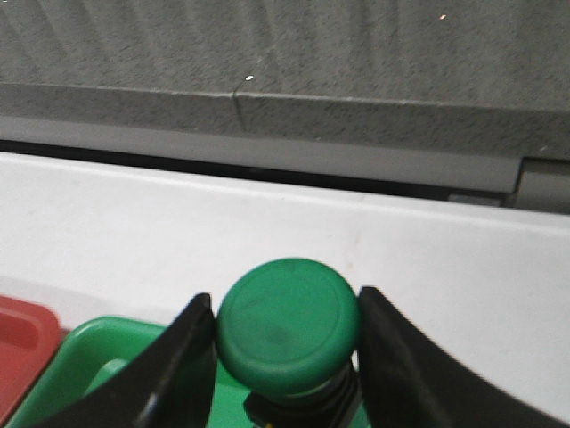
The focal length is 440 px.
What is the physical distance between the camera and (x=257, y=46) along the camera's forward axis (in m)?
0.431

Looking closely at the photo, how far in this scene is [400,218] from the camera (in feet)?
1.195

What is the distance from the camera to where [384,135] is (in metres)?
0.340

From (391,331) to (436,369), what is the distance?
14 millimetres

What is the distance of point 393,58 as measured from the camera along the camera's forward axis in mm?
372

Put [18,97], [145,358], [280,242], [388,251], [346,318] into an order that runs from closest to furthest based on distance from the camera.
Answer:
[145,358] → [346,318] → [388,251] → [280,242] → [18,97]

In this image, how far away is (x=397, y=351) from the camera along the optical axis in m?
0.082

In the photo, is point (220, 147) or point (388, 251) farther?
point (220, 147)

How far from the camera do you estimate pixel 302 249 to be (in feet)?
1.163

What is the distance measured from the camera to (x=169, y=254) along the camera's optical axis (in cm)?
37.1

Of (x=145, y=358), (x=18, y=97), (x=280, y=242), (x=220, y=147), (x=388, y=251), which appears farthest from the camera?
(x=18, y=97)

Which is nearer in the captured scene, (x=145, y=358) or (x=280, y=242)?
(x=145, y=358)

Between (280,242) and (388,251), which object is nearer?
(388,251)

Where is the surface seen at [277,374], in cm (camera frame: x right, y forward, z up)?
(-0.1, 9.8, -3.8)

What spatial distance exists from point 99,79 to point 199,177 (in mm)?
130

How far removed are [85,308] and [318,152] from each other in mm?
227

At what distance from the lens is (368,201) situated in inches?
15.15

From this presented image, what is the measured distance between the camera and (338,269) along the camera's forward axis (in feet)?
1.093

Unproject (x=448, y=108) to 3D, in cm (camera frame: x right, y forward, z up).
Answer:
(11.6, 30.8, 6.6)

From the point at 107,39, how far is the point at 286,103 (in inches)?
10.77

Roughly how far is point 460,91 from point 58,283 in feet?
1.141

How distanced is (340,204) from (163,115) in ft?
0.595

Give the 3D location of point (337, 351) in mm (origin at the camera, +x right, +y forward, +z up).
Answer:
(13, 100, -34)
